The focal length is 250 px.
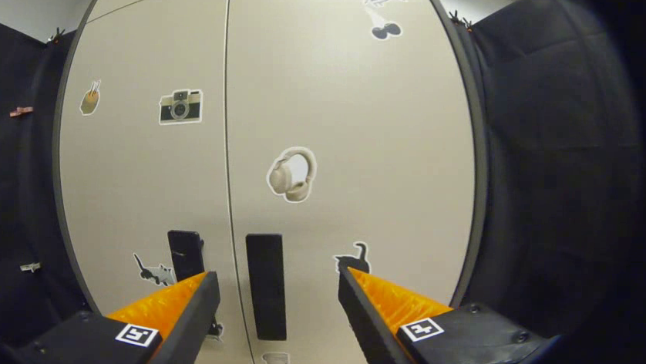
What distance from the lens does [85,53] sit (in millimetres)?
173

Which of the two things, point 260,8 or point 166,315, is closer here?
point 166,315

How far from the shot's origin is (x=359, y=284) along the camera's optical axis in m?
0.130

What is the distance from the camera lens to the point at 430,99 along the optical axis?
0.228 meters

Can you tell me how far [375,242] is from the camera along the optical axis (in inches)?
9.34

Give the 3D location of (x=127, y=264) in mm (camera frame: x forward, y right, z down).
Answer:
(215, -228, 124)

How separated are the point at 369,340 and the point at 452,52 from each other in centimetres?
31.3

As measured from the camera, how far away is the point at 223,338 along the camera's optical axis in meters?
0.241

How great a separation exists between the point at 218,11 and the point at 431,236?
367mm

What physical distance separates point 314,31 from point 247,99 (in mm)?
110

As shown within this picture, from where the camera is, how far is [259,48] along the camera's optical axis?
0.681 feet

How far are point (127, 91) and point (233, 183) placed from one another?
0.177 m

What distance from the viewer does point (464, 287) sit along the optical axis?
0.814 ft

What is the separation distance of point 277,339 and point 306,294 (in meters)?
0.069

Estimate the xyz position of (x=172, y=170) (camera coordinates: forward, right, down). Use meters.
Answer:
(0.210, -0.147, -0.010)

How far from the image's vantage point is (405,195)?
235 millimetres

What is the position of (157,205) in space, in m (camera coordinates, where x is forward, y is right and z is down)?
(0.212, -0.167, 0.031)

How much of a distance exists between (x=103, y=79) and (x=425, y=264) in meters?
0.455

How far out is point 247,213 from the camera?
0.222 metres
